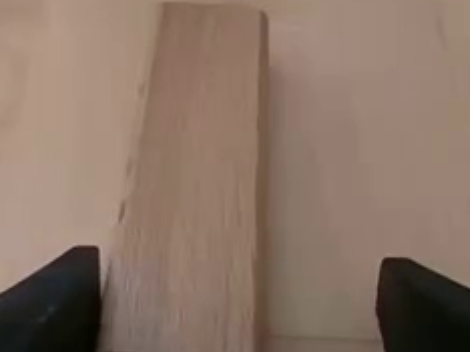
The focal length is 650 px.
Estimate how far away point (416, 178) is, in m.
0.116
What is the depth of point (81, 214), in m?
0.111
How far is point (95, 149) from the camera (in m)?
0.119
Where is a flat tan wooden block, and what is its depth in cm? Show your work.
Pixel: (191, 194)
Endpoints: (126, 195), (260, 201)
Apparent size = √((260 - 126)² + (201 - 195)²) = 134 px
Actual size ≈ 2.1 cm
Depth = focal length × actual size / apparent size = 650 × 2.1 / 134 = 10.2 cm
